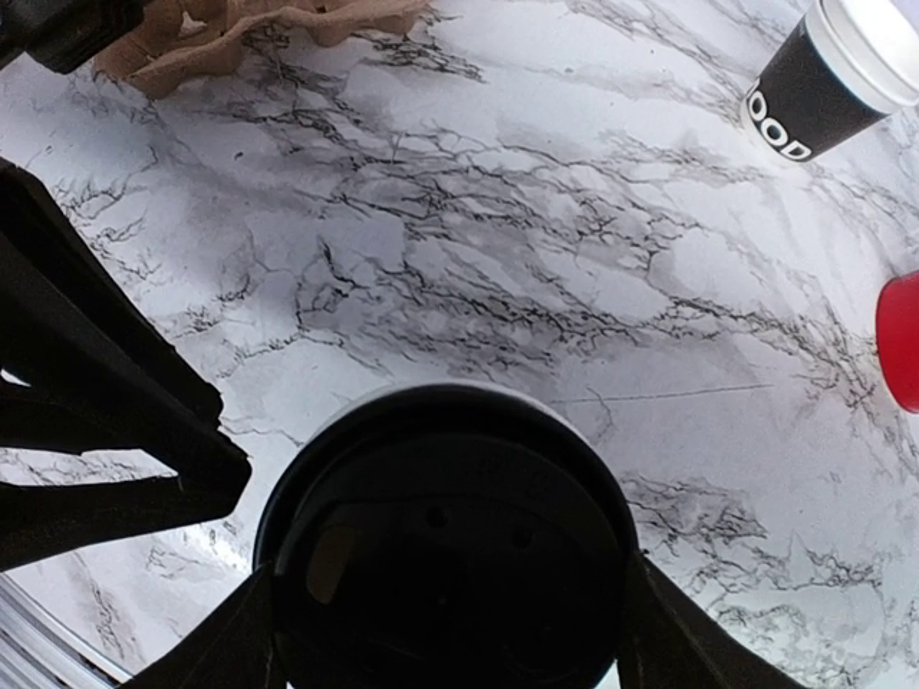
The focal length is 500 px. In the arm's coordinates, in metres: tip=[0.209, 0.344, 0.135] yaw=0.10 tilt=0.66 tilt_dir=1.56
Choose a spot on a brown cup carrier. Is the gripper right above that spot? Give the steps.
Brown cup carrier: at (187, 39)
Going straight down, the gripper lands at: (453, 591)
Gap right in the image ≈ -0.156 m
Gap up in the image ≈ 0.270 m
Image right, in the arm's axes = (cos(yaw), sin(yaw)) = (cos(0.10), sin(0.10)) = (0.995, 0.100)
Image up, in the arm's axes = (-sin(yaw), cos(yaw)) = (-0.100, 0.995)
Move = gap right × image right + gap up × image up = -0.156 × (0.995, 0.100) + 0.270 × (-0.100, 0.995) = (-0.182, 0.253) m
New position = tip + move = (0.209, 0.344) + (-0.182, 0.253) = (0.027, 0.597) m
Distance to move = √((-0.182)² + 0.253²) = 0.312 m
Lined up (within 0.02 m)? 0.312 ≥ 0.02, so no
